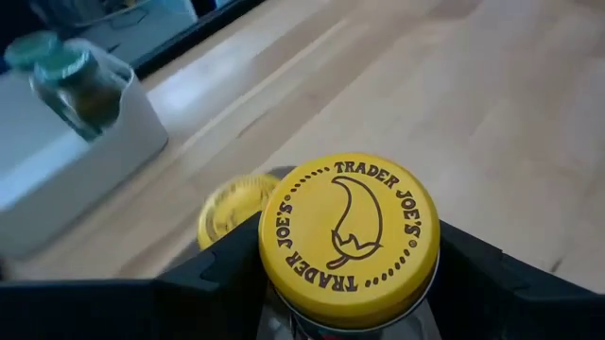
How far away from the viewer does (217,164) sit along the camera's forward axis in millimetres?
313

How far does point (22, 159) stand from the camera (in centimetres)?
34.9

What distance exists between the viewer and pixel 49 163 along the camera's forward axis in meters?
0.34

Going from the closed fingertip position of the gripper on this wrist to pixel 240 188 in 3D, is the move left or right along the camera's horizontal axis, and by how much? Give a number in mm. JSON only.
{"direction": "left", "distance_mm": 42}

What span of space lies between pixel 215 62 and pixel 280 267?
0.40 metres

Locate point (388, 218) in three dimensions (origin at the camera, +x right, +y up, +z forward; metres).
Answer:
(0.020, -0.011, 0.075)

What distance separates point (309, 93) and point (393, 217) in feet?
1.00

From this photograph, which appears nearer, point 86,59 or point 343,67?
point 86,59

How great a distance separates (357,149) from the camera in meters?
0.30

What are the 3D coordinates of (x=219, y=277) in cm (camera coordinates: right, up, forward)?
(-1.7, -2.1, 6.2)

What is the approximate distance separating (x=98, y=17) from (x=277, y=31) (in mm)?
2759

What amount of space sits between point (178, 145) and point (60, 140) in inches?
6.31

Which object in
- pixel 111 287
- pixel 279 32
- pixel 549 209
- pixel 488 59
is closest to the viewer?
pixel 111 287

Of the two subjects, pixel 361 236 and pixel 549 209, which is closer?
pixel 361 236

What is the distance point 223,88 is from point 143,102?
10.7 centimetres

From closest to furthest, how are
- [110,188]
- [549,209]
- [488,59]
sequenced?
1. [549,209]
2. [110,188]
3. [488,59]

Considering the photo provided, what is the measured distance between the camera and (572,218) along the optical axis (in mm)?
243

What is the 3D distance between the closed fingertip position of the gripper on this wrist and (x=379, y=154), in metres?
0.20

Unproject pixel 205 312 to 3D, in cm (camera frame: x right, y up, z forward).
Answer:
(-1.7, -2.4, 5.3)

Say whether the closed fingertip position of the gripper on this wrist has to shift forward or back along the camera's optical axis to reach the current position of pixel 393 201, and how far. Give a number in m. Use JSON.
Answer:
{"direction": "back", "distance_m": 0.032}

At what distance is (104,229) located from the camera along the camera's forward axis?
0.28 m

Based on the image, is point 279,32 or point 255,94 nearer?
point 255,94

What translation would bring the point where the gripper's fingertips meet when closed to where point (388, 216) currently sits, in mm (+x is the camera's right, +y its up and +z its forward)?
(10, 8, -34)

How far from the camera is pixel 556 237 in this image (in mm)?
235

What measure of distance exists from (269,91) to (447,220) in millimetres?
242

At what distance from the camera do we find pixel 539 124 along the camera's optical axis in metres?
0.30

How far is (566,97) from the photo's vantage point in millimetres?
315
